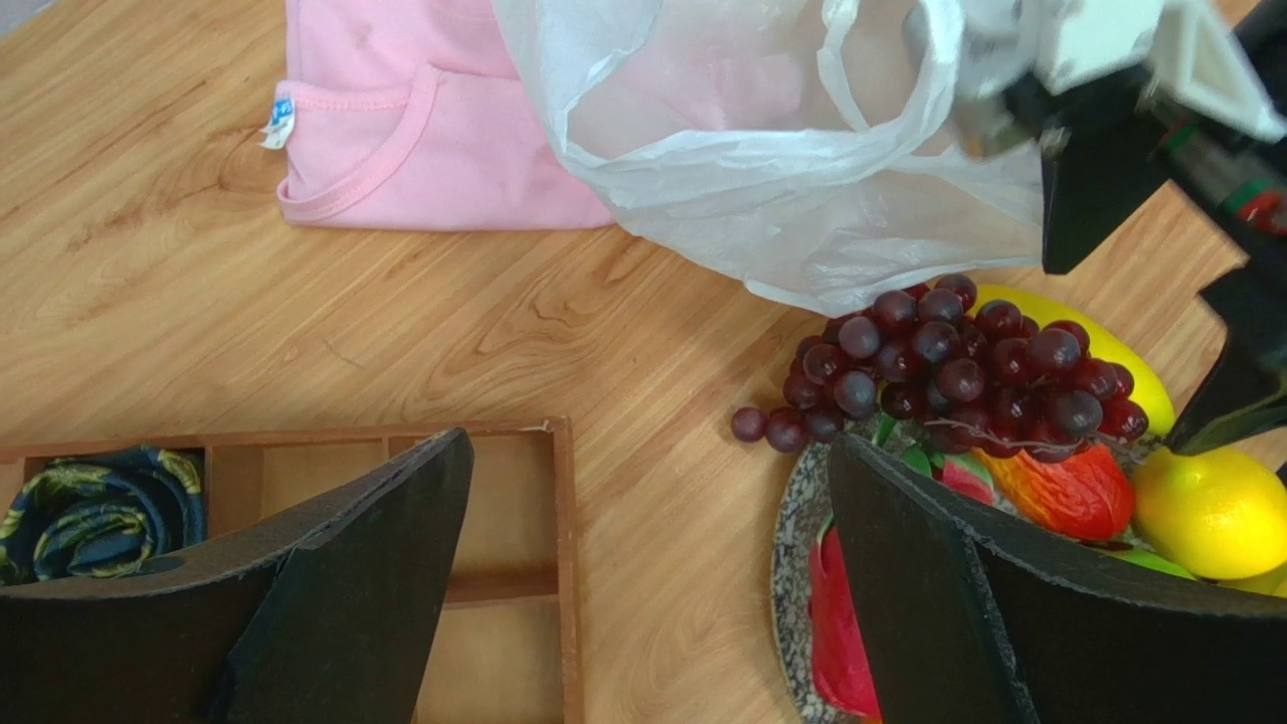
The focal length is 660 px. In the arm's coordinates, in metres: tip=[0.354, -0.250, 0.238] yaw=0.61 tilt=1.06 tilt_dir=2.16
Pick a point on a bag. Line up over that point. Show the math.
Bag: at (726, 174)
Where the gripper would land: (633, 476)
Offset right in the picture ≈ 0.022 m
Offset up in the picture ≈ 0.084 m
Picture right, in the arm's axes = (cos(yaw), sin(yaw)) = (cos(0.61), sin(0.61)) = (0.820, 0.573)
Picture up, in the arm's axes = (-sin(yaw), cos(yaw)) = (-0.573, 0.820)
Move = offset right × picture right + offset up × picture up = 0.022 × (0.820, 0.573) + 0.084 × (-0.573, 0.820) = (-0.030, 0.081) m
New position = tip + move = (0.354, -0.250) + (-0.030, 0.081) = (0.324, -0.169) m
Distance to move = √((-0.030)² + 0.081²) = 0.086 m
Already lined up (within 0.02 m)? 0.086 ≥ 0.02, so no
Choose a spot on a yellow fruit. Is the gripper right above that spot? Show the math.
Yellow fruit: at (1209, 496)
Where the gripper would land: (633, 476)
Offset right in the picture ≈ 0.278 m
Offset up in the picture ≈ -0.007 m
Picture right, in the arm's axes = (cos(yaw), sin(yaw)) = (cos(0.61), sin(0.61)) = (0.820, 0.573)
Picture up, in the arm's axes = (-sin(yaw), cos(yaw)) = (-0.573, 0.820)
Move = offset right × picture right + offset up × picture up = 0.278 × (0.820, 0.573) + (-0.007) × (-0.573, 0.820) = (0.232, 0.154) m
New position = tip + move = (0.354, -0.250) + (0.232, 0.154) = (0.586, -0.096) m
Distance to move = √(0.232² + 0.154²) = 0.278 m
Lined up (within 0.02 m)? 0.278 ≥ 0.02, so no
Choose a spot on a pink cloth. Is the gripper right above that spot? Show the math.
Pink cloth: at (417, 149)
Where the gripper would land: (633, 476)
Offset right in the picture ≈ -0.128 m
Offset up in the picture ≈ 0.181 m
Picture right, in the arm's axes = (cos(yaw), sin(yaw)) = (cos(0.61), sin(0.61)) = (0.820, 0.573)
Picture up, in the arm's axes = (-sin(yaw), cos(yaw)) = (-0.573, 0.820)
Move = offset right × picture right + offset up × picture up = -0.128 × (0.820, 0.573) + 0.181 × (-0.573, 0.820) = (-0.209, 0.075) m
New position = tip + move = (0.354, -0.250) + (-0.209, 0.075) = (0.145, -0.175) m
Distance to move = √((-0.209)² + 0.075²) = 0.222 m
Lined up (within 0.02 m)? 0.222 ≥ 0.02, so no
